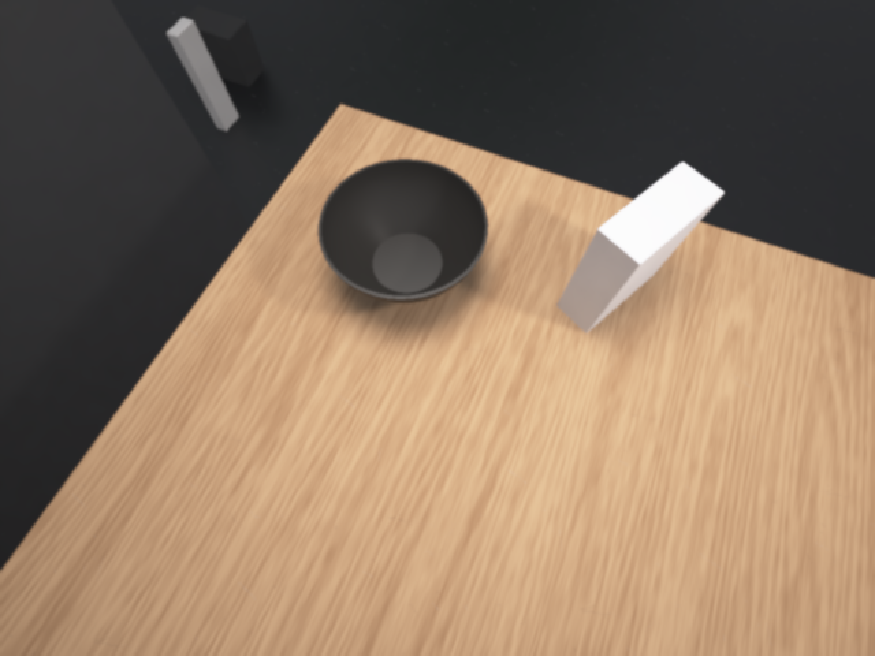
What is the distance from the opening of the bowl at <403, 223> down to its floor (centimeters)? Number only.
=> 6.4
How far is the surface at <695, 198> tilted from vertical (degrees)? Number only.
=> 90
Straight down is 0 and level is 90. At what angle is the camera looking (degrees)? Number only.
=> 24
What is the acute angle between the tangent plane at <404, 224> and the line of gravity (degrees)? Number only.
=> 40
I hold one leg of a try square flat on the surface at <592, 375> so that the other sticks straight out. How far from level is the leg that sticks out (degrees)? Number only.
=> 90
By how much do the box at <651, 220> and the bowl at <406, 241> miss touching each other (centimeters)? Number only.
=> 8.0
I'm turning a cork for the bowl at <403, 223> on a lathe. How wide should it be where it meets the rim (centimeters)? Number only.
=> 14.5
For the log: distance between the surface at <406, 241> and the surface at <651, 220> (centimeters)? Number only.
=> 23.3
